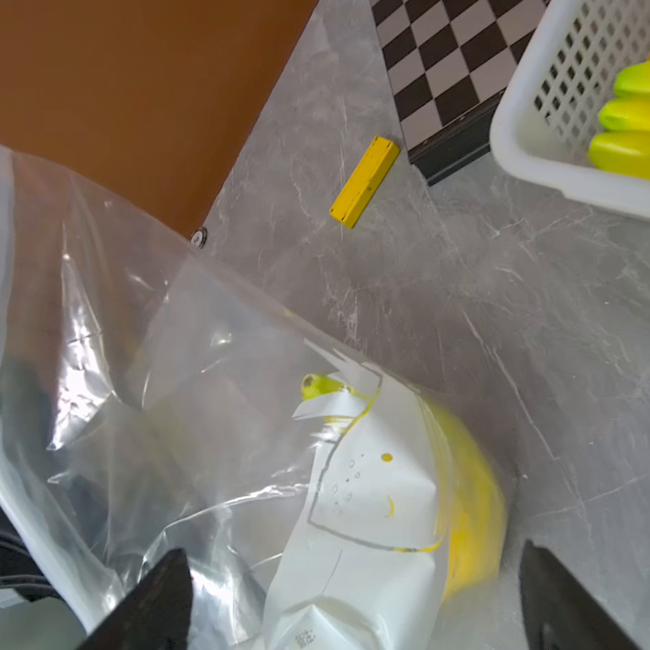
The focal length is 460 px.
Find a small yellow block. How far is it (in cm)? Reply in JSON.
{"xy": [359, 190], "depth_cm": 47.3}
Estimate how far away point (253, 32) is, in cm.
68.3
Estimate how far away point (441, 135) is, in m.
0.40
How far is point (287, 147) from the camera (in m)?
0.60
